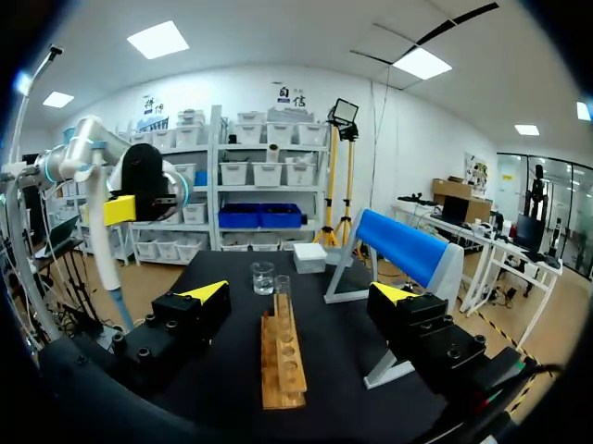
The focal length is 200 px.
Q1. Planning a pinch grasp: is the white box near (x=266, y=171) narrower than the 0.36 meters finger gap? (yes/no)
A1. yes

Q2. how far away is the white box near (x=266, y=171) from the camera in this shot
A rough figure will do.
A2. 1.8 meters

